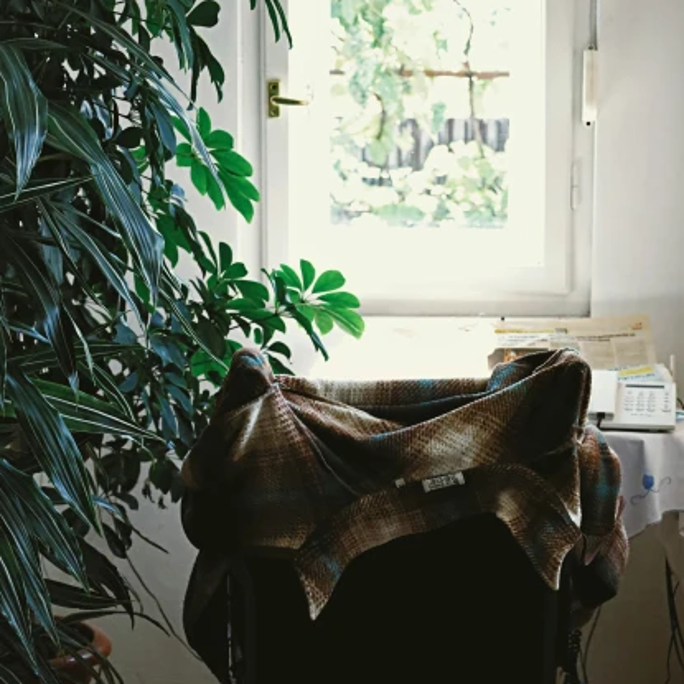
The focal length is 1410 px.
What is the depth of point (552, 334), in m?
2.615
